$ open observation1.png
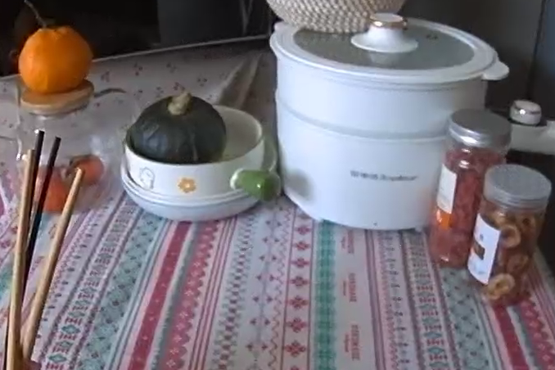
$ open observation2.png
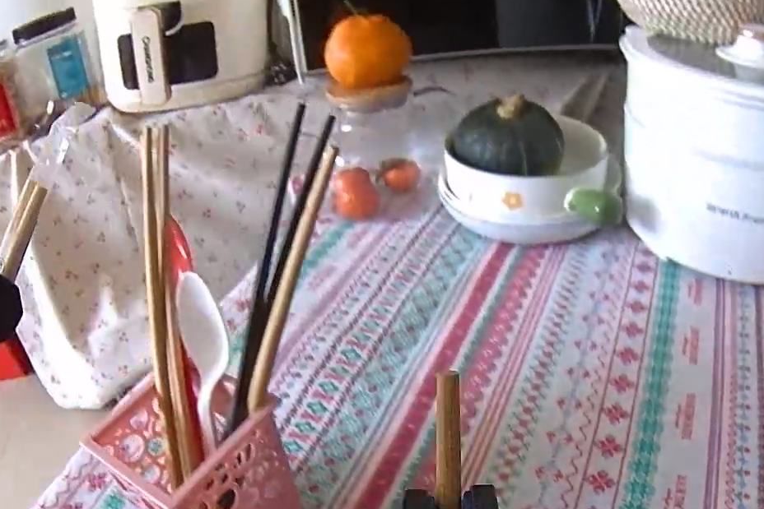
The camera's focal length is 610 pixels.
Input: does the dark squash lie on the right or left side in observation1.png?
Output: left
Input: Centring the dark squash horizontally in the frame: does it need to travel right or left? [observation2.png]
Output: left
